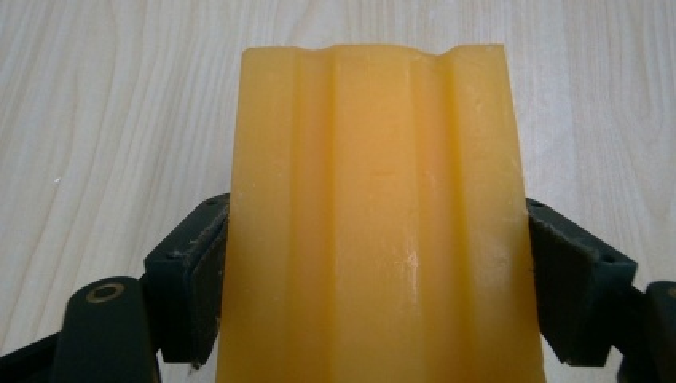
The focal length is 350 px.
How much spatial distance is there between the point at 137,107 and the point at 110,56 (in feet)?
0.130

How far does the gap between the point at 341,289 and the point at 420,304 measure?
0.016 m

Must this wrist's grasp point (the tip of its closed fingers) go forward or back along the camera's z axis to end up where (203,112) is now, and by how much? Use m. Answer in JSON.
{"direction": "forward", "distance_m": 0.074}

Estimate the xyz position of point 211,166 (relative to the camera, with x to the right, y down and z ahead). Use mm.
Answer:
(-66, -13, 179)

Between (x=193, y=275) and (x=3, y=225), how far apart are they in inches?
7.13

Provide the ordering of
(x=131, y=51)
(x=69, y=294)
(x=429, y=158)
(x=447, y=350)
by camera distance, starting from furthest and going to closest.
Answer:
(x=131, y=51) > (x=69, y=294) > (x=429, y=158) > (x=447, y=350)

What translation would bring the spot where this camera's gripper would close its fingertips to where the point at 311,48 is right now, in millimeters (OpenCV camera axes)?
(-24, -87, 80)

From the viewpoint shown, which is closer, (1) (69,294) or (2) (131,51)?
(1) (69,294)

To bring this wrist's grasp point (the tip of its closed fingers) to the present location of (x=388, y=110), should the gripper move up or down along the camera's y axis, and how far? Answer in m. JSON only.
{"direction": "up", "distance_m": 0.028}

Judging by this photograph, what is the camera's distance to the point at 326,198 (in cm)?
7.7

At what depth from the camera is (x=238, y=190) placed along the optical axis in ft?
0.247

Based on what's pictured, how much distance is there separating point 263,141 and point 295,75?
1.8cm

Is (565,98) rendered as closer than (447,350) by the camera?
No

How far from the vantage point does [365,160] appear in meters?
0.087

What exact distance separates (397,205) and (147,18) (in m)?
0.211

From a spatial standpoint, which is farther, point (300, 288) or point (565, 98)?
point (565, 98)

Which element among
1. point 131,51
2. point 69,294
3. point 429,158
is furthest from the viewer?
point 131,51

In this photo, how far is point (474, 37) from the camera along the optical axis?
7.49 inches

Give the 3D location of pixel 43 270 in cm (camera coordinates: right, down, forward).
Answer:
(-14.5, 3.9, 16.9)

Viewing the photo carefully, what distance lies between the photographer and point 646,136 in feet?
0.566

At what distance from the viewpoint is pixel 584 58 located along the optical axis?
7.26 inches

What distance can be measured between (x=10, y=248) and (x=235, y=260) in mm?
175

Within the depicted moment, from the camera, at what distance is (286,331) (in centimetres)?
6.8

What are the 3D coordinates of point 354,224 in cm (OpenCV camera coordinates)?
(0.3, 0.7, 7.1)

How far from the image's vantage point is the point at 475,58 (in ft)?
0.302

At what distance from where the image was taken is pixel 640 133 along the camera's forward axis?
17.3 centimetres

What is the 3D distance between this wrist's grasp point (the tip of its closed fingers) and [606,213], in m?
0.129
